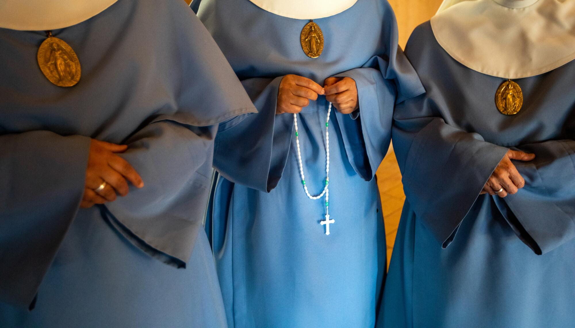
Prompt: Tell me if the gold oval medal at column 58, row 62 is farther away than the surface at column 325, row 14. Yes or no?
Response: No

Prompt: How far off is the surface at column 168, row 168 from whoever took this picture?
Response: About 87.8 cm.

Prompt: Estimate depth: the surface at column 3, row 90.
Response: 82.5 cm, roughly.

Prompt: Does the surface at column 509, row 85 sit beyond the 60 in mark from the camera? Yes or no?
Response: No

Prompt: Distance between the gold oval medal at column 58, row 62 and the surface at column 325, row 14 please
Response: Estimated: 52.4 cm.

